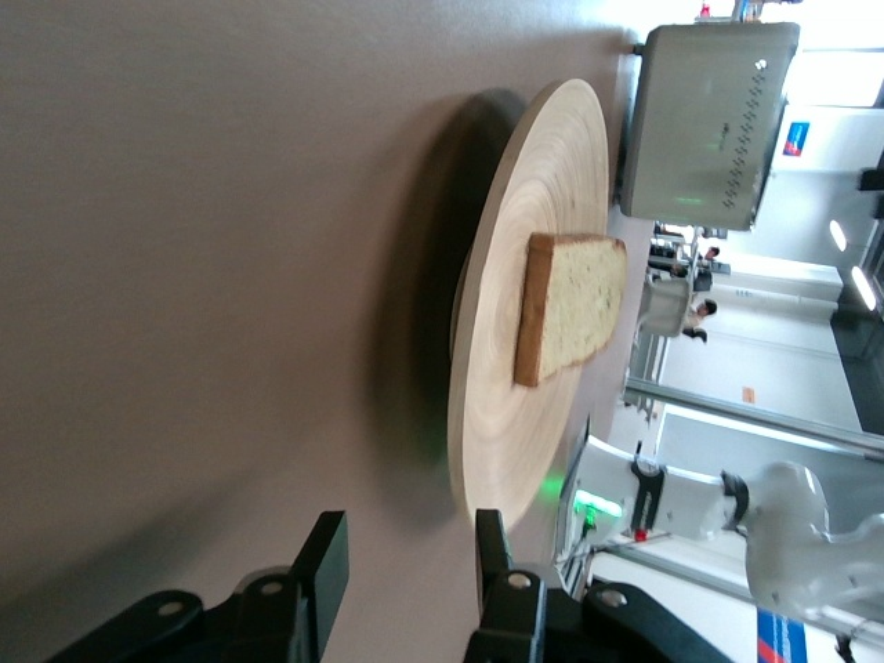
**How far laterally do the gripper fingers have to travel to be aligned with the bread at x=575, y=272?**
Right: 4.1 in

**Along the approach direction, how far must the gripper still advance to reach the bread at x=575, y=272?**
Approx. 9.1 in

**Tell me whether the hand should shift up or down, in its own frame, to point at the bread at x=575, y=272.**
Up

